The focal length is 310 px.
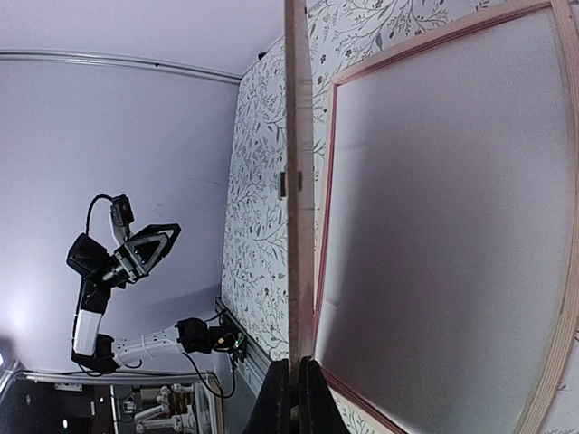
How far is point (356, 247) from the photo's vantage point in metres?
0.377

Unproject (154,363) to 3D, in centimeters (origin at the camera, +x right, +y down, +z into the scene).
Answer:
(-45.5, 49.0, 87.6)

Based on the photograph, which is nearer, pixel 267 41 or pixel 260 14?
pixel 260 14

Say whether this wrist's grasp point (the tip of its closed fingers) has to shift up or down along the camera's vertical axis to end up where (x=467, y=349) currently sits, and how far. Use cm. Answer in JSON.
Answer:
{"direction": "down", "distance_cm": 6.6}

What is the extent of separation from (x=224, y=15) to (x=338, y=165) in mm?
473

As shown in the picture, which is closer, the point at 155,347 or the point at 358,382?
the point at 358,382

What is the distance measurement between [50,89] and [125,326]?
30.97 inches

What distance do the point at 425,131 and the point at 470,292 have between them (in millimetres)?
163

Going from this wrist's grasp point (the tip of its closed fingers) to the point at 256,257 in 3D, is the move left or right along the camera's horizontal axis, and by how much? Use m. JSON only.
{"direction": "left", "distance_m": 0.078}

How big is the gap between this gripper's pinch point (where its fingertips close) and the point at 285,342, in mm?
471

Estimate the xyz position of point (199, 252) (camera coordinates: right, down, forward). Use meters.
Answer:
(-0.293, 0.119, 0.950)

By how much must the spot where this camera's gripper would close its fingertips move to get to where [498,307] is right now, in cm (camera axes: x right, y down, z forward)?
(16.7, 2.3, 11.1)

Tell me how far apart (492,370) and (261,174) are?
584mm

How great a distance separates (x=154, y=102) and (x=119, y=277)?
585 mm

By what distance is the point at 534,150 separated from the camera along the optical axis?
184 mm

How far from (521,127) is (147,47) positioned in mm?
891

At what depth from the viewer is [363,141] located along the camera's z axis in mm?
375

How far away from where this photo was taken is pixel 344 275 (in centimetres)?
39.3

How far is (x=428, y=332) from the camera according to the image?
0.875 ft

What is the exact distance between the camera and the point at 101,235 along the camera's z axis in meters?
0.806

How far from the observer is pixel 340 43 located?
42.9cm

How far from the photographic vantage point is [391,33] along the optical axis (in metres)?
0.331

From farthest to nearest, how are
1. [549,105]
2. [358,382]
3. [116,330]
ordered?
[116,330], [358,382], [549,105]

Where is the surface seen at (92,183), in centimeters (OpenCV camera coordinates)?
(-59.0, -9.3, 78.5)

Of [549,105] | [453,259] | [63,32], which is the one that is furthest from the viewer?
[63,32]

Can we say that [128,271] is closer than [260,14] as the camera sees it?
Yes

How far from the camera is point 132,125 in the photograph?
82.7 centimetres
